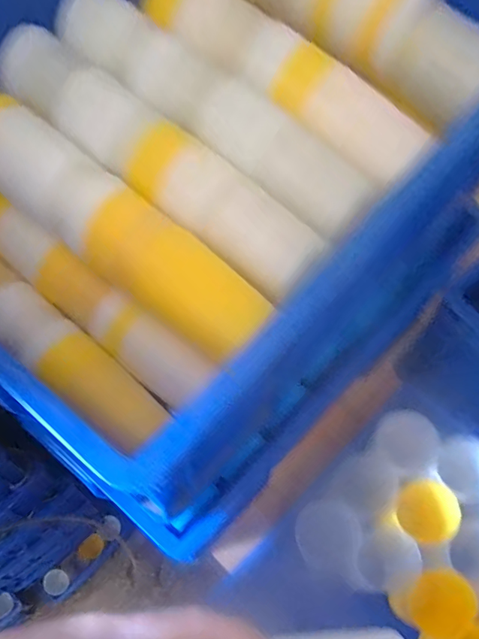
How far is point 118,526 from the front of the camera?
1137mm

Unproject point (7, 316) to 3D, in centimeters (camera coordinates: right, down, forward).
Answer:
(-18.3, 0.7, 39.1)

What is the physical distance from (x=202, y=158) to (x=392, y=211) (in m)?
0.176

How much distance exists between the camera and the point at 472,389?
0.518m

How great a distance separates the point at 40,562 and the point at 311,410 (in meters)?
0.798

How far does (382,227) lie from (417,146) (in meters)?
0.060

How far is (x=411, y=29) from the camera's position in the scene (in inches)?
19.01

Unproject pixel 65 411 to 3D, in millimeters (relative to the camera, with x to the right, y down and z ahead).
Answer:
(-141, 80, 379)

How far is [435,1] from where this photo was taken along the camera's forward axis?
0.474 meters

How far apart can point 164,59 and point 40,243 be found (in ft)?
0.544

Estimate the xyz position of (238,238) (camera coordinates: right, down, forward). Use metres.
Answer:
(-0.003, -0.046, 0.401)

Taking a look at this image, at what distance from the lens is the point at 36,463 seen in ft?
2.276

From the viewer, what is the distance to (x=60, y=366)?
0.365 m

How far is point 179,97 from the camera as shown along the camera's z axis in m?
0.444

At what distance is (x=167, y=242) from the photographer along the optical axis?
0.390 meters

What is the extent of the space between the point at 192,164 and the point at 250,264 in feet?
0.262

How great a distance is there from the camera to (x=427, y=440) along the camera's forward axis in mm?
499
